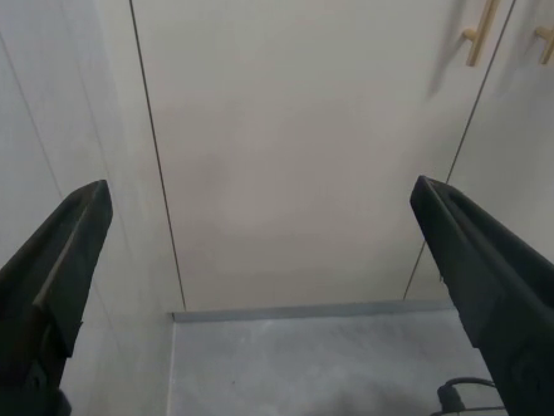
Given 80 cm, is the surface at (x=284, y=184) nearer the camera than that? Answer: yes
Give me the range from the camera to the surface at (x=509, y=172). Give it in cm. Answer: about 57.3 cm
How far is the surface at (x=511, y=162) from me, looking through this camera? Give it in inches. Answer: about 22.1 in
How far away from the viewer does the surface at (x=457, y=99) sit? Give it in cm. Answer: about 49.8 cm
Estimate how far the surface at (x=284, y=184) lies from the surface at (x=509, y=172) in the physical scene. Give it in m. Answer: about 0.297 m
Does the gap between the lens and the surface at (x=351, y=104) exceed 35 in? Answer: no
